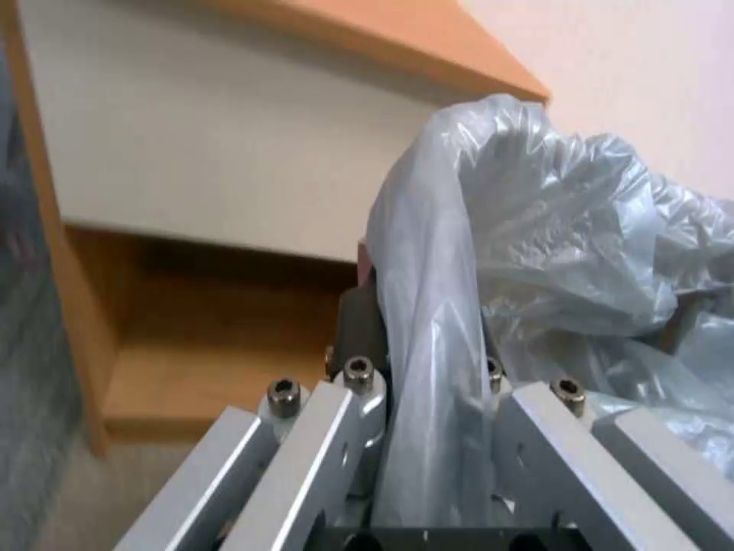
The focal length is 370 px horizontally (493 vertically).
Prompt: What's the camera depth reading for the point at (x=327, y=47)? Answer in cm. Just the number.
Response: 25.1

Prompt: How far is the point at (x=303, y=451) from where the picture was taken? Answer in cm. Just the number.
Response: 7.5

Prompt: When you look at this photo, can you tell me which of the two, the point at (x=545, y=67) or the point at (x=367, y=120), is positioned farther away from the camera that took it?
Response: point at (x=545, y=67)

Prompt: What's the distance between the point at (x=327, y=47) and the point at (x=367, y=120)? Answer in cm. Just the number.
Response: 5.1

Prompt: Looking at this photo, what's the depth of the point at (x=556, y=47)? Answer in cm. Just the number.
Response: 64.0

